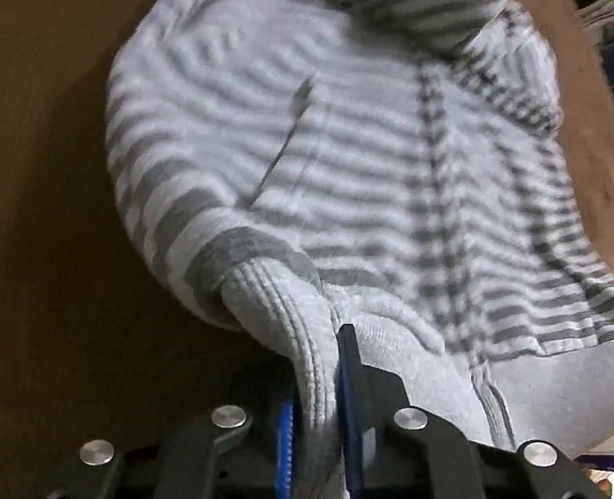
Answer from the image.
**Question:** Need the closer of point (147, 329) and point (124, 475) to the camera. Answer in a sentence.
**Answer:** Out of point (147, 329) and point (124, 475), closest to the camera is point (124, 475).

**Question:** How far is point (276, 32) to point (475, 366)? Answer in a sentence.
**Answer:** Point (276, 32) and point (475, 366) sit about 0.249 metres from each other.

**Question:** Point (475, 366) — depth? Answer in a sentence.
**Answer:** The scene depth at point (475, 366) is 0.248 metres.

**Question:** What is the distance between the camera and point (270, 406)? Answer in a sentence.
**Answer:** Along the camera's viewing axis, point (270, 406) is 0.086 metres out.

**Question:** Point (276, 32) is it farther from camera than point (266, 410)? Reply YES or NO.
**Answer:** YES.

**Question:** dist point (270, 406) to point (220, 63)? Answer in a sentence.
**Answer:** The actual distance between point (270, 406) and point (220, 63) is close to 0.199 metres.

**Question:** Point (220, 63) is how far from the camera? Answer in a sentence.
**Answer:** The camera sees point (220, 63) at a depth of 0.223 metres.

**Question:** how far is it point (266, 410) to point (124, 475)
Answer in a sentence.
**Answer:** The actual distance between point (266, 410) and point (124, 475) is close to 0.033 metres.

